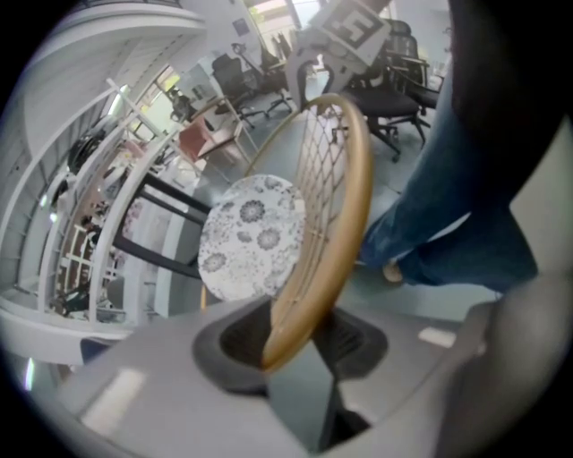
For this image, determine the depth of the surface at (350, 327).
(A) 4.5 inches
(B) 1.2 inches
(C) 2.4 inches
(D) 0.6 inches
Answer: (C)
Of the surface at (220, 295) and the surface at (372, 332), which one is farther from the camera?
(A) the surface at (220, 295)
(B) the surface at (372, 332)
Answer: (A)
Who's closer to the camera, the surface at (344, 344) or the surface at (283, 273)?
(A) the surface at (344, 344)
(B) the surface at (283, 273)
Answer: (A)
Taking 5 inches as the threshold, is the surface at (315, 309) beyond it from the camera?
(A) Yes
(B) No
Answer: (B)
